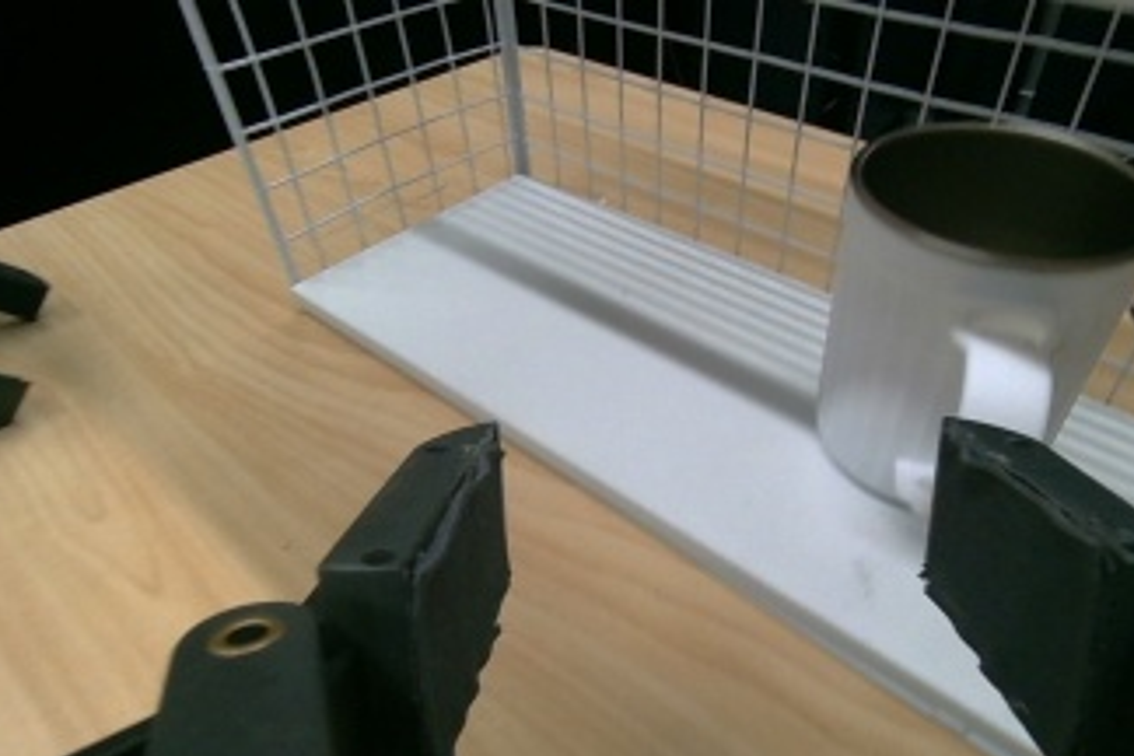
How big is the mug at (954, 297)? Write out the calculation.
Physical span ≈ 12.5 cm
Edge pixels: (855, 478), (1046, 131)
Apparent span = √((1046 − 855)² + (478 − 131)²) = 396 px
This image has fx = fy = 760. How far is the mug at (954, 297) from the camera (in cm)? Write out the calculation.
Depth = focal length × physical span / apparent span = 760 × 12.5 / 396 = 24.0 cm
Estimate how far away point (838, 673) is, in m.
0.23
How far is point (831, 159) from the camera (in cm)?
48.6
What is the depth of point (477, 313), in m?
0.34
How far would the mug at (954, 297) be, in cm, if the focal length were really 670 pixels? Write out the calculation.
Depth = focal length × physical span / apparent span = 670 × 12.5 / 396 = 21.1 cm
